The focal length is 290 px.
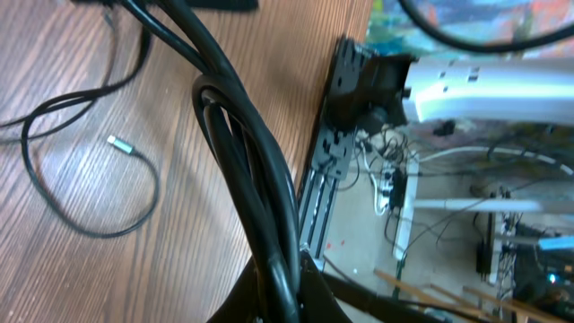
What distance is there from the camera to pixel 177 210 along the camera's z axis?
376 mm

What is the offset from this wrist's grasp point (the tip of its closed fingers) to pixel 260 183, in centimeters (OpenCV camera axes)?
(-0.7, -2.8, -1.5)

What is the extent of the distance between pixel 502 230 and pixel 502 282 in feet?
1.228

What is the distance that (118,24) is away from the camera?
36.2 centimetres

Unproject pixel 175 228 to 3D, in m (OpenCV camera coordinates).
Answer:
(-0.145, 0.085, 0.373)

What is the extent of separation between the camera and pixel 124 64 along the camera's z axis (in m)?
0.361

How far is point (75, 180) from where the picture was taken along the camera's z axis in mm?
328

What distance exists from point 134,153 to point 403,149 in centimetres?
156.0

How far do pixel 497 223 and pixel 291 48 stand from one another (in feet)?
7.336

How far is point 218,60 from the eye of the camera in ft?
0.305

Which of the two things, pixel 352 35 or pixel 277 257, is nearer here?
pixel 277 257

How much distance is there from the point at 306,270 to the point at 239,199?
0.026 meters

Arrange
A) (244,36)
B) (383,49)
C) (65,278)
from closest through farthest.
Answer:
(65,278)
(244,36)
(383,49)

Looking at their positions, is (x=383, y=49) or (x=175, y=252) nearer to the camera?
(x=175, y=252)

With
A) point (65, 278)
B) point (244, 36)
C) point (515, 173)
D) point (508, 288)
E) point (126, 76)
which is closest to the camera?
point (65, 278)

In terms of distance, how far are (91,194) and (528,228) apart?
2.623m

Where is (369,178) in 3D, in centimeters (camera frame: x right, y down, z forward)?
(45.5, 9.1, 163.8)

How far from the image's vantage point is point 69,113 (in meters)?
0.330

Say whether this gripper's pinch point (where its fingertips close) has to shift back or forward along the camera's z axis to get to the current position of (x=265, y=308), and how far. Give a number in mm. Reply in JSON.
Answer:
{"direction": "back", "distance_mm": 26}

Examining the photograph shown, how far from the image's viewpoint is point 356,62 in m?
0.510

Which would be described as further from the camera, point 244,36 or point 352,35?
point 352,35

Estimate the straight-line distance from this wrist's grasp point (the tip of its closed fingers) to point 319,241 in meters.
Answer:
0.373

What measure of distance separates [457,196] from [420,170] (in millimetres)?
433

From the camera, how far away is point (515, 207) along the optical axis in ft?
4.615

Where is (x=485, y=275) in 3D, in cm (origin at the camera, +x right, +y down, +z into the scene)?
(138.1, 79.6, 201.6)

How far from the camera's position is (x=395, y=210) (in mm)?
1709

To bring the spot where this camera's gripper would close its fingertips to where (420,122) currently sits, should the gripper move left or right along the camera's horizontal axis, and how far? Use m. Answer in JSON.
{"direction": "right", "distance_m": 0.158}
